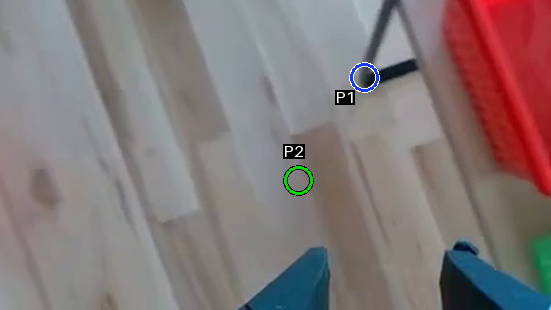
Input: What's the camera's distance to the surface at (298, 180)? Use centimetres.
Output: ~38.8 centimetres
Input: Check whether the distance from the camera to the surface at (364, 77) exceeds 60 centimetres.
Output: Nope
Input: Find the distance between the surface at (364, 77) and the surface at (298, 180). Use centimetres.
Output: ~10.3 centimetres
